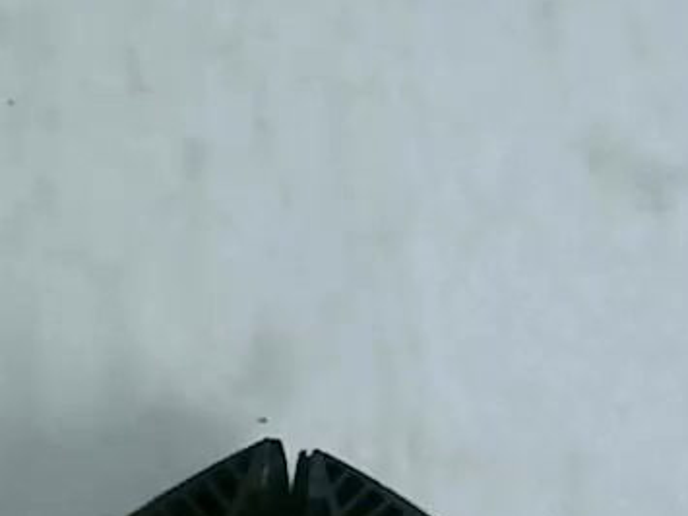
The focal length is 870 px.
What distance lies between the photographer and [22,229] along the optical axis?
152mm

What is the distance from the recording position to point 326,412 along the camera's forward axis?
16.2 cm

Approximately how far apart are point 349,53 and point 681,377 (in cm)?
9.4

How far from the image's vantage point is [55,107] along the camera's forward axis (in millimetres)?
157

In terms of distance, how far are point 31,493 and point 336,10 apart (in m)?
0.10

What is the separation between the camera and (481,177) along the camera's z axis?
0.17 m

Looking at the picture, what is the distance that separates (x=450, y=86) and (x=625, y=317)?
0.06 m

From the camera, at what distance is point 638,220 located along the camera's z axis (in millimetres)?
184

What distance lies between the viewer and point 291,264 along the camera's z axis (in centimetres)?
16.4

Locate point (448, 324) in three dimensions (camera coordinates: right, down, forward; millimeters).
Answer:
(20, 13, 171)

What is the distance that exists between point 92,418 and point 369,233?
61mm

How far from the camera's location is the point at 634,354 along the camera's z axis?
180mm

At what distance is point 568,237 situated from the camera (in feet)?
0.59

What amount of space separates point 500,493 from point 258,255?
66 mm

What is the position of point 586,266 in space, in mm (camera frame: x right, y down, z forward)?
(50, 2, 180)

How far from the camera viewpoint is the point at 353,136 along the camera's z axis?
168 millimetres

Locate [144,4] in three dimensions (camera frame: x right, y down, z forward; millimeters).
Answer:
(-36, -46, 163)

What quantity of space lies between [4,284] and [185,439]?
0.04 metres
